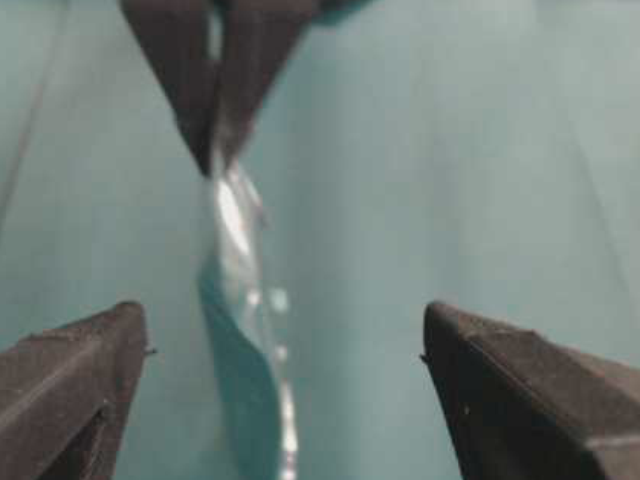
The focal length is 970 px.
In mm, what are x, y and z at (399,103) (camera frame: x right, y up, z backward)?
(50, 86, -618)

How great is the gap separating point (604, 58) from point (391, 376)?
0.335 m

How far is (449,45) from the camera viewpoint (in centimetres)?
67.2

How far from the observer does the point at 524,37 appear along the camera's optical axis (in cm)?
68.4

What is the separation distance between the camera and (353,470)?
413 millimetres

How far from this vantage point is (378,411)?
1.432 ft

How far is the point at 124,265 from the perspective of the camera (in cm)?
50.1

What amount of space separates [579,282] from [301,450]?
181 millimetres

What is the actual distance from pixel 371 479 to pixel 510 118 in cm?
28.7

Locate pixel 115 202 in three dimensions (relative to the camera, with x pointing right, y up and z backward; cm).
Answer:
(-11.3, 2.1, -53.7)

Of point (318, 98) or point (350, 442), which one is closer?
point (350, 442)

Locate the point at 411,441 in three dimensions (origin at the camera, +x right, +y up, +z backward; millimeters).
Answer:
(40, -88, -426)

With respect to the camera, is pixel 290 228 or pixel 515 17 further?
pixel 515 17

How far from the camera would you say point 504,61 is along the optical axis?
66.0cm

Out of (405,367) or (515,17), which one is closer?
(405,367)

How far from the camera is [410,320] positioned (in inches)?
18.86

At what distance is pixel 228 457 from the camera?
16.33 inches

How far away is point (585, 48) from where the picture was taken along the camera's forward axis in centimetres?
68.4

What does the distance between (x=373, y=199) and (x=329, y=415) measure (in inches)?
6.07

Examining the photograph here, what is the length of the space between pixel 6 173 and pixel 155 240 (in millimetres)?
110

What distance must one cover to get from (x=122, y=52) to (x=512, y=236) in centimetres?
29.0
